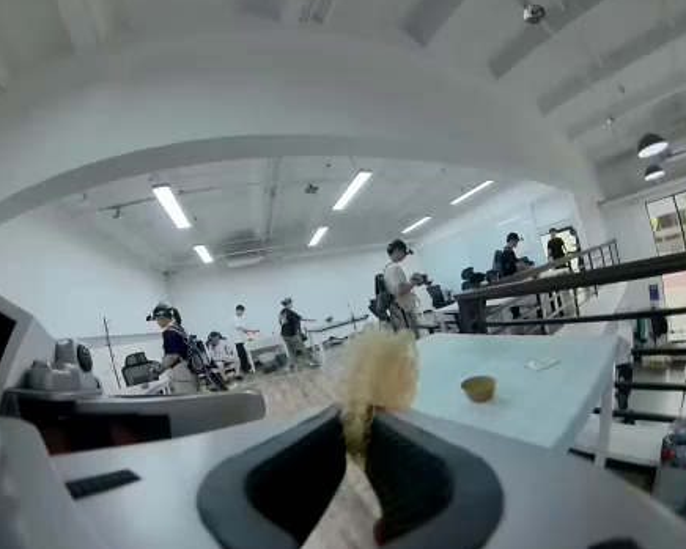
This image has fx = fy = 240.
Okay, pixel (378,101) versus pixel (214,183): which one's closer to the camera?

Pixel (378,101).

Okay, the bowl near (479,389) versus pixel (557,137): which one's closer to the camera?

The bowl near (479,389).

Okay, pixel (246,103) versus pixel (236,258): which one's closer to the camera?

Pixel (246,103).

Okay, pixel (557,405) versus pixel (469,156): which one's closer to the camera?

Pixel (557,405).

Give the 3D distance separating pixel (378,101) and the bowl near (479,389).

6.2 feet.

Between pixel (214,183) and pixel (246,103), how far is it?

7.9 feet.

